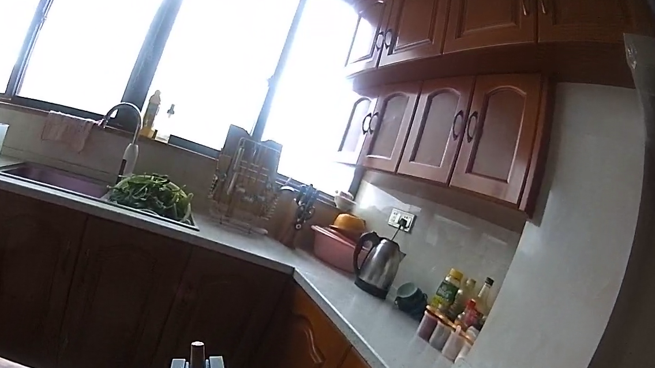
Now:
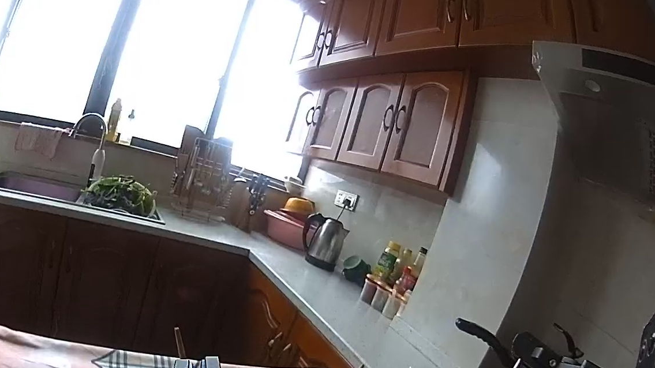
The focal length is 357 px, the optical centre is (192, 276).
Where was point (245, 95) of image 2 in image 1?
[296, 99]
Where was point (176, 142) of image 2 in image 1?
[219, 144]
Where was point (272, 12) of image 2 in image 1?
[325, 12]
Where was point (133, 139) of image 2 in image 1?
[171, 137]
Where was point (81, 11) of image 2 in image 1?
[122, 0]
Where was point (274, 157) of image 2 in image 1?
[325, 168]
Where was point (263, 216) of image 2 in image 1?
[310, 231]
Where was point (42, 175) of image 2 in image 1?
[69, 168]
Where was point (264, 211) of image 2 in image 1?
[311, 227]
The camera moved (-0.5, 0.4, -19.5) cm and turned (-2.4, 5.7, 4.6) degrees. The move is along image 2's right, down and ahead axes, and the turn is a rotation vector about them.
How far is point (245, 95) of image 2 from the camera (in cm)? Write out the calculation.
Same point in image 1: (296, 99)
Lens distortion: too large to triangulate
Depth by eye: about 191.5 cm
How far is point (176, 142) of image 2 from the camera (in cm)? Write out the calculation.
Same point in image 1: (219, 144)
Lens distortion: too large to triangulate
Depth by eye: about 192.8 cm
